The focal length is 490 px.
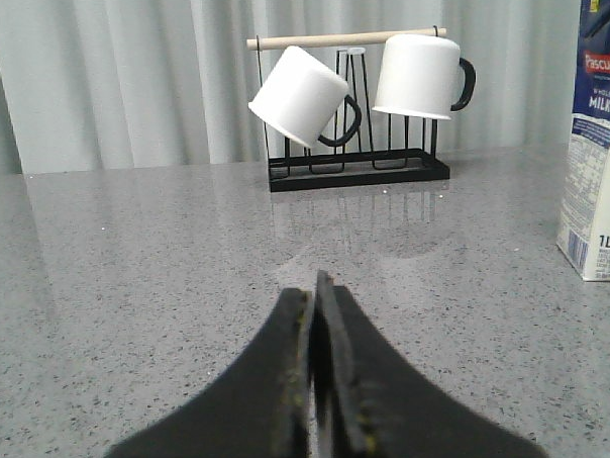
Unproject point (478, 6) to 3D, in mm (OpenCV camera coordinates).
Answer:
(253, -325, 711)

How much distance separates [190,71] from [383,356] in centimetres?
73.6

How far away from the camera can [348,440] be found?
0.062 m

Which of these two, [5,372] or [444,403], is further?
[5,372]

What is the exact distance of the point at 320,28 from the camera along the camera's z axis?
2.368ft

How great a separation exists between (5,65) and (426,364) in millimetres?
734

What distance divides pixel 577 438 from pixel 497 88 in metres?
0.639

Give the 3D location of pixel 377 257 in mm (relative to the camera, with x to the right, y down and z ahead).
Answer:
(60, 23, 413)

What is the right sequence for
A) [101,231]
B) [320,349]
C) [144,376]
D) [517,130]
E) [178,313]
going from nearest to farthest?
[320,349] < [144,376] < [178,313] < [101,231] < [517,130]

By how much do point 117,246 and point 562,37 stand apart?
0.689 meters

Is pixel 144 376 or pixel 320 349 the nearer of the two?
pixel 320 349

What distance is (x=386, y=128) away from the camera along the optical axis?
0.745m

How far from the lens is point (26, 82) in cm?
72.8

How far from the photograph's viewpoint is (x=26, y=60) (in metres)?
0.717

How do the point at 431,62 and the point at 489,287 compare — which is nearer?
the point at 489,287

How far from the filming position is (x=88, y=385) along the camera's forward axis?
278 mm

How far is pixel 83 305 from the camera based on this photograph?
1.198 ft

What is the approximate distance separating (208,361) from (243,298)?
0.074 meters

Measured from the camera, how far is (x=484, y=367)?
0.272 m

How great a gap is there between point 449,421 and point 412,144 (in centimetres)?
74.1

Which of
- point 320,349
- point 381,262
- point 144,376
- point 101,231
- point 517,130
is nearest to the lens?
point 320,349

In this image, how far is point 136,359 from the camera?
0.299 meters

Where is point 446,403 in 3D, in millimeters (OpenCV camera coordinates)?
(19, 23, 67)
